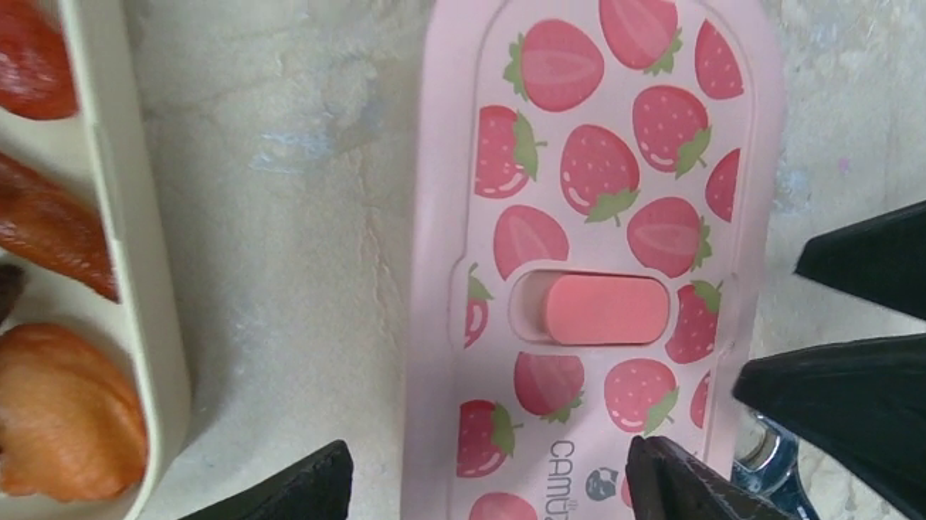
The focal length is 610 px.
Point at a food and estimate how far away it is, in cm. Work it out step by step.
Pixel: (9, 204)
Edges: (4, 247), (44, 178)
Size in the image = √((44 - 4)² + (247 - 178)²) = 80 px
Actual size ≈ 2.1 cm
Distance = focal length × actual size / size in the image = 610 × 2.1 / 80 = 16.0 cm
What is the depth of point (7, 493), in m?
0.168
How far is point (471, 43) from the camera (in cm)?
14.4
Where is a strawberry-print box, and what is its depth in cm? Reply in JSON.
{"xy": [601, 102], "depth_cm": 15.6}
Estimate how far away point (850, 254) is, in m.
0.190
